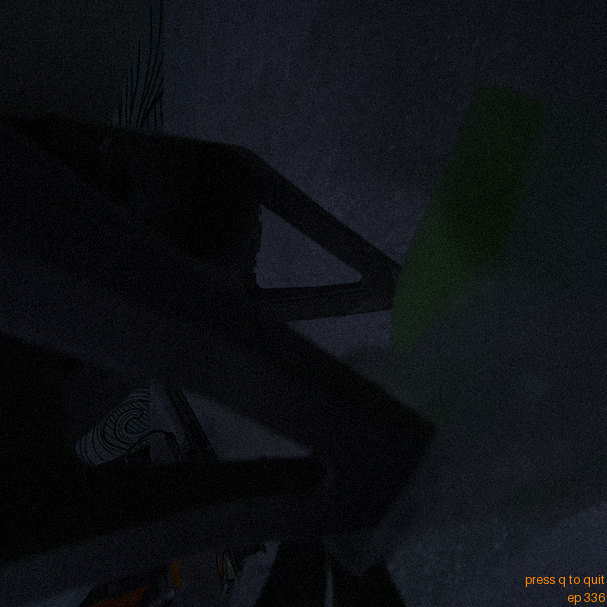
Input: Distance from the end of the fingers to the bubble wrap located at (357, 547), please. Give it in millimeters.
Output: 31 mm
